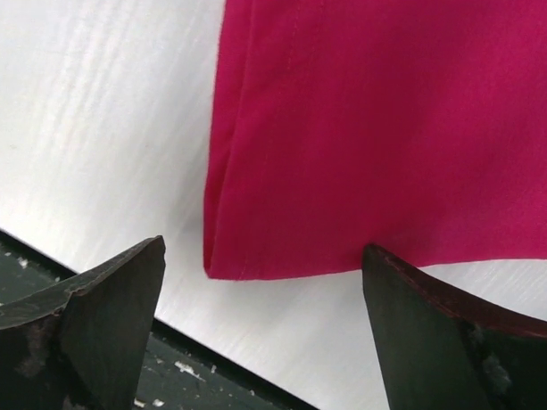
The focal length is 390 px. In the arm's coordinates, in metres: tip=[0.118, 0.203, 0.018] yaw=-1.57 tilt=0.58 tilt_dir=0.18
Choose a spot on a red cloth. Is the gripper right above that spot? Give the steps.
Red cloth: at (428, 127)
Spot straight below the gripper: (262, 248)
Offset right in the picture ≈ 0.058 m
Offset up in the picture ≈ 0.049 m
Picture right, in the arm's axes = (cos(yaw), sin(yaw)) = (cos(-1.57), sin(-1.57)) = (0.001, -1.000)
Picture up, in the arm's axes = (-sin(yaw), cos(yaw)) = (1.000, 0.001)
Move = offset right × picture right + offset up × picture up = 0.058 × (0.001, -1.000) + 0.049 × (1.000, 0.001) = (0.049, -0.058) m
New position = tip + move = (0.118, 0.203) + (0.049, -0.058) = (0.167, 0.145) m
Distance to move = √(0.049² + (-0.058)²) = 0.076 m
Lined up (within 0.02 m)? 0.076 ≥ 0.02, so no
